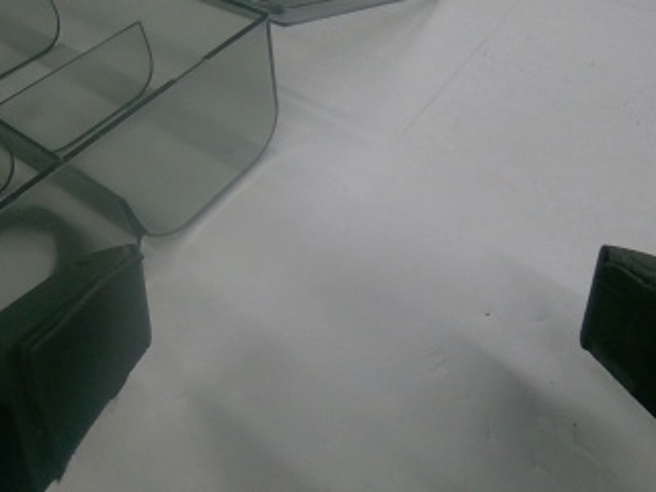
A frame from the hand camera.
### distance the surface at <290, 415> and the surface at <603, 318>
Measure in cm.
6.8 centimetres

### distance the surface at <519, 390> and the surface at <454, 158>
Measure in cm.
7.7 centimetres

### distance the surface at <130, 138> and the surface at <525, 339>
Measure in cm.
10.8 centimetres

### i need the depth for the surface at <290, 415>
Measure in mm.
103 millimetres

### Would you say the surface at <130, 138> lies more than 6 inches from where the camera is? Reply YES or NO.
NO

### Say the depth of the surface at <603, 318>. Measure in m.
0.079 metres

